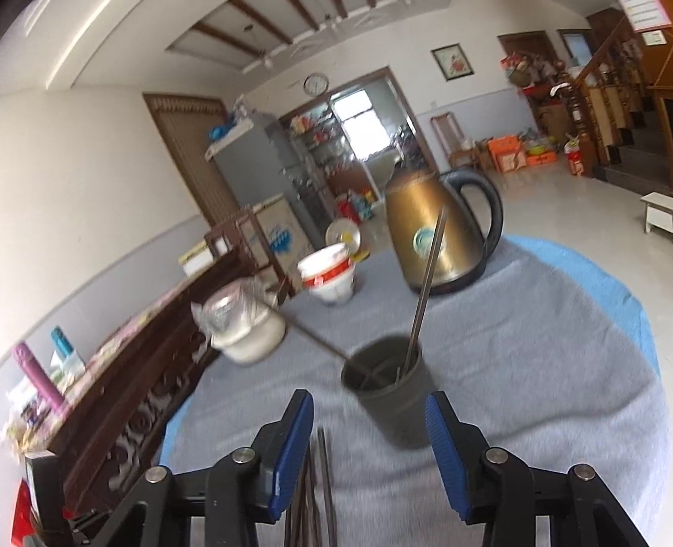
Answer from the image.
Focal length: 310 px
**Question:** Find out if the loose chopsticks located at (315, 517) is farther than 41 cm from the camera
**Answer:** No.

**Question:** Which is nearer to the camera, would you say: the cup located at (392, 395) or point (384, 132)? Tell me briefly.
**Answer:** The cup located at (392, 395), I think.

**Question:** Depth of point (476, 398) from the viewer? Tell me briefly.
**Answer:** Estimated at 29.1 cm.

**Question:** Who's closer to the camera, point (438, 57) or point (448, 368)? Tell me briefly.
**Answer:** point (448, 368)

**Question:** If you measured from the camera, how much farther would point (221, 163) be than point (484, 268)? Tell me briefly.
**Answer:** Roughly 245.5 cm.

